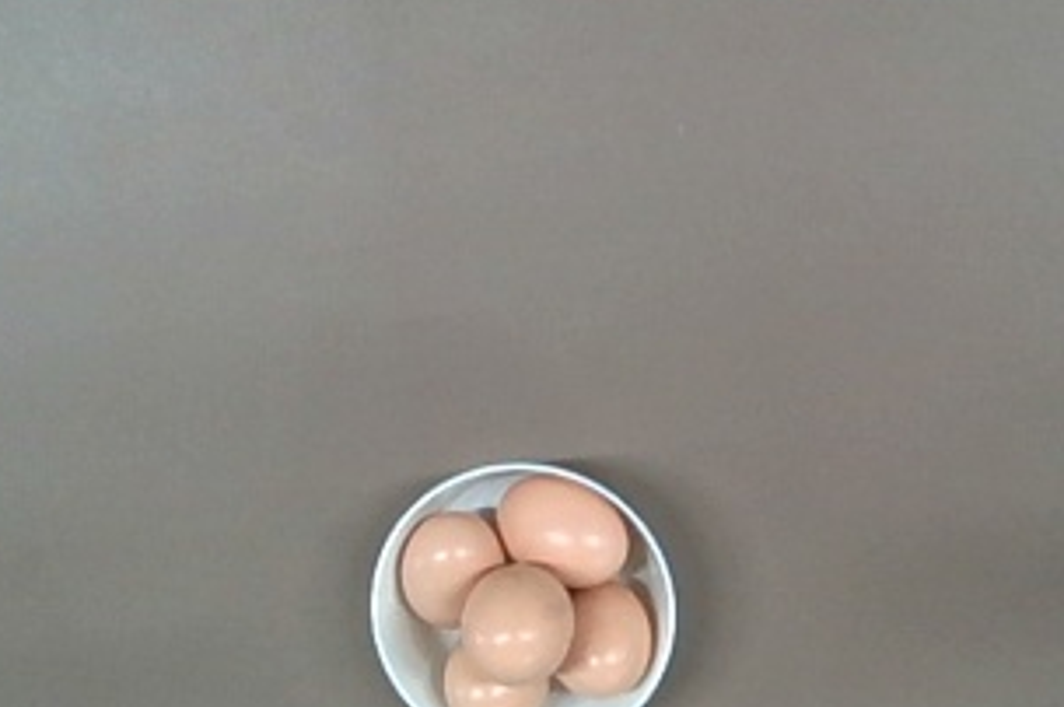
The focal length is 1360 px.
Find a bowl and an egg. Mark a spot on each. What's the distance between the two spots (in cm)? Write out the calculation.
Bowl: pixel (414, 649), depth ≈ 54.9 cm
Egg: pixel (561, 526), depth ≈ 52.8 cm
Offset in the image plane ≈ 8.1 cm
Depth offset = 54.9 − 52.8 = 2.1 cm
Distance = √(offset in the image plane² + depth offset²) = √(8.1² + 2.1²) = 8.4 cm
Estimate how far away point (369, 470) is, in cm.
57.4
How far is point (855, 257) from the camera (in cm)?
55.7
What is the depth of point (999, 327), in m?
0.557
